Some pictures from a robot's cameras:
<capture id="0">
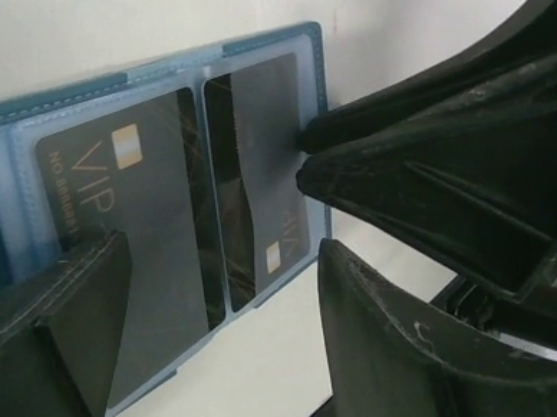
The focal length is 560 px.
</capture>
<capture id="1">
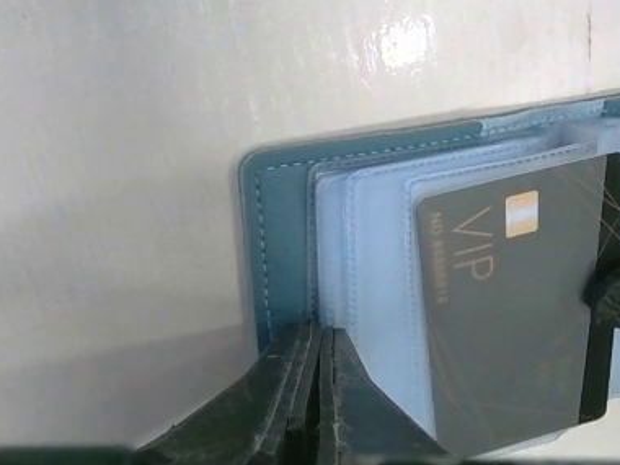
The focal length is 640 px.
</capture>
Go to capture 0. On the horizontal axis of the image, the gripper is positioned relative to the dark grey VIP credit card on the right.
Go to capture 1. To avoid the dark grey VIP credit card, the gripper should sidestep left.
